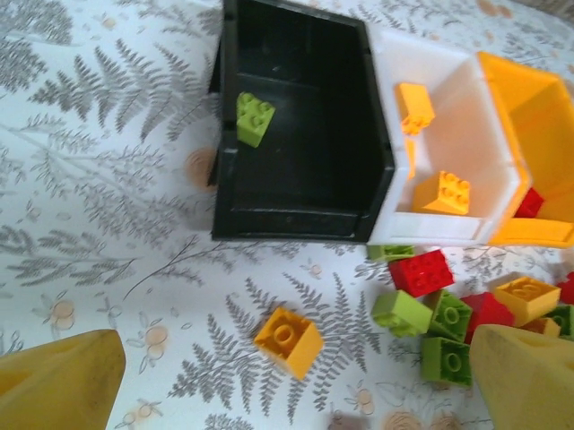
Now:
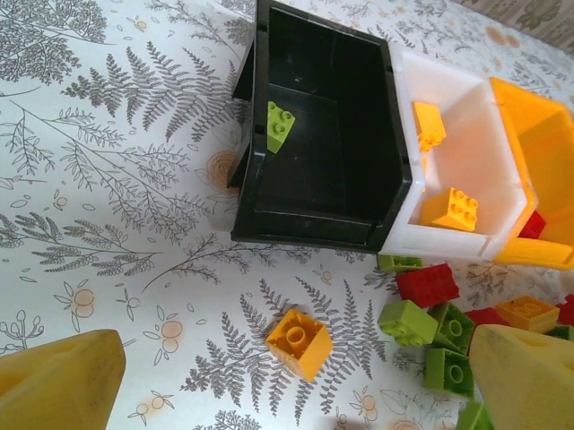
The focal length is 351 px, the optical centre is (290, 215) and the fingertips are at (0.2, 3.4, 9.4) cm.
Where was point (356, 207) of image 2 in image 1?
[344, 197]
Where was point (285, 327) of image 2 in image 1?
[273, 326]
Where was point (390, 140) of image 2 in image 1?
[372, 126]
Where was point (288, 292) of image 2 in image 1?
[276, 289]
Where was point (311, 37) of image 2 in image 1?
[284, 23]
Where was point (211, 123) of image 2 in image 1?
[187, 120]
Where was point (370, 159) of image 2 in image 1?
[354, 147]
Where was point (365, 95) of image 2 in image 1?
[345, 80]
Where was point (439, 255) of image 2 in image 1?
[431, 242]
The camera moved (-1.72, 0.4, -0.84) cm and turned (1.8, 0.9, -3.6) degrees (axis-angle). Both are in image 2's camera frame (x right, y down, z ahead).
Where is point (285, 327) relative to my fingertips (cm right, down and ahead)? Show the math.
Same point in image 1: (273, 326)
Lens distortion: small
Without the rotation = (273, 326) rotated by (-1.8, -0.9, 3.6) degrees = (260, 337)
Disparity in x = 260 − 285 = -25 px
Pixels from centre = 260 − 290 = -30 px
Depth = (focal length × move right − pixels from centre × move ahead) ÷ disparity = (351 × (-1.72) − (-30) × (-0.84)) ÷ (-25) = (-603.72 − 25.2) ÷ (-25) = -628.92 ÷ (-25) = 25.2 cm
Right of the camera = (x − centre x) × depth ÷ focal length = (285 − 290) × 25.2 ÷ 351 = -0.4 cm
Down from the camera = (y − centre y) × depth ÷ focal length = (327 − 215) × 25.2 ÷ 351 = 8.0 cm
From the fingertips = (right, down, depth) − fingertips = (-0.4, 8.0, 25.2) − (0.2, 3.4, 9.4) = (-0.6, 4.6, 15.8) cm
Would the fingertips close on that exact spot? no
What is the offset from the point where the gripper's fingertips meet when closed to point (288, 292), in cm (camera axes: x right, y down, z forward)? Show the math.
Same point in image 1: (276, 289)
Lens distortion: small
Without the rotation = (276, 289) rotated by (-1.8, -0.9, 3.6) degrees = (265, 299)
Disparity in x = 265 − 288 = -23 px
Pixels from centre = 265 − 290 = -25 px
Depth = (focal length × move right − pixels from centre × move ahead) ÷ disparity = (351 × (-1.72) − (-25) × (-0.84)) ÷ (-23) = (-603.72 − 21) ÷ (-23) = -624.72 ÷ (-23) = 27.2 cm
Right of the camera = (x − centre x) × depth ÷ focal length = (288 − 290) × 27.2 ÷ 351 = -0.2 cm
Down from the camera = (y − centre y) × depth ÷ focal length = (292 − 215) × 27.2 ÷ 351 = 6.0 cm
From the fingertips = (right, down, depth) − fingertips = (-0.2, 6.0, 27.2) − (0.2, 3.4, 9.4) = (-0.4, 2.6, 17.8) cm
Would the fingertips close on that exact spot? no
